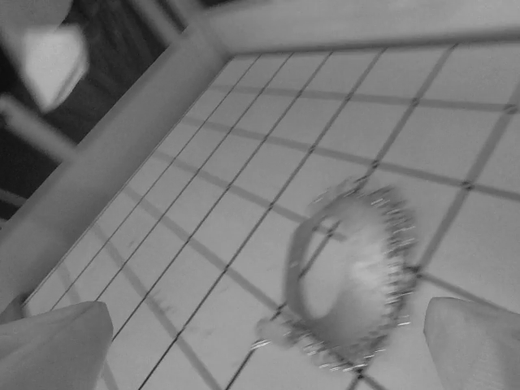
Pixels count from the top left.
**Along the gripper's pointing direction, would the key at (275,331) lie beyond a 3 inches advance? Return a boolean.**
true

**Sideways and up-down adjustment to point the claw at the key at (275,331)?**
right 0.5 inches, then down 7.7 inches

